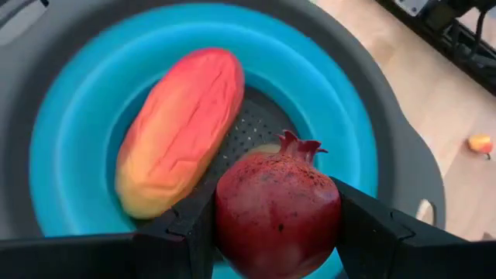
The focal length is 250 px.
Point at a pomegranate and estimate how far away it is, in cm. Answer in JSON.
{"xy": [277, 201], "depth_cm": 7.5}
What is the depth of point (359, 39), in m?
0.464
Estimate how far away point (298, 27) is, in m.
0.163
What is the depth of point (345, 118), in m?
0.165
